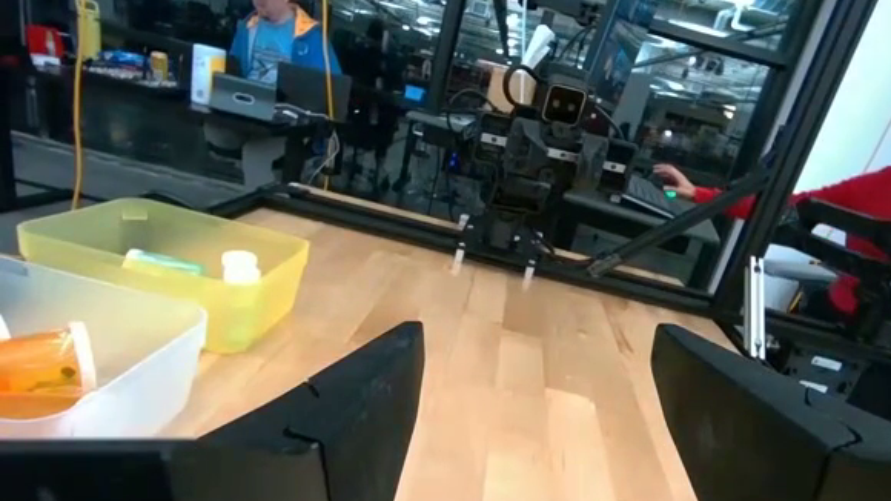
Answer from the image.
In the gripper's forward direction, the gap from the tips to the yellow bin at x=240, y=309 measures 0.259 m.
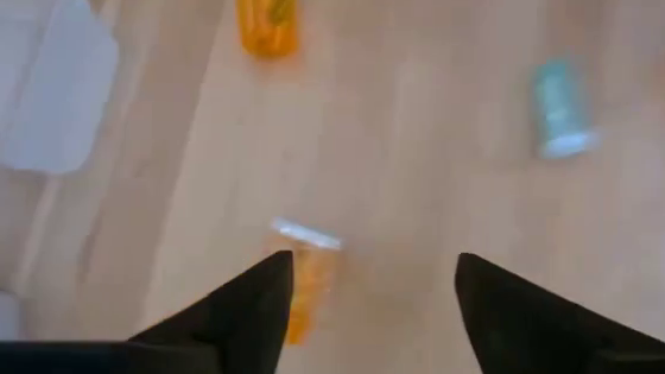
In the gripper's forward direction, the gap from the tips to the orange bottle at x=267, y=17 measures 0.192 m.
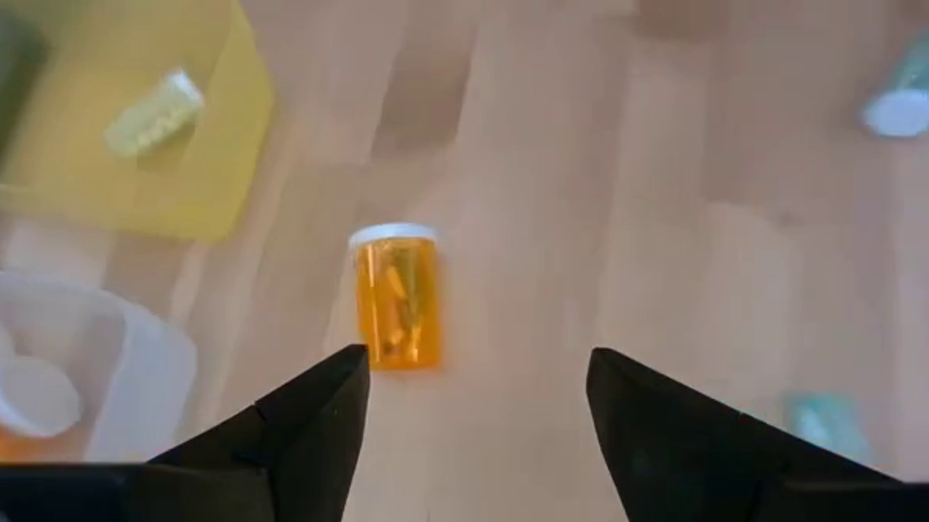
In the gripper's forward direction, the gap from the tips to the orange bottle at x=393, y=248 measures 0.135 m.
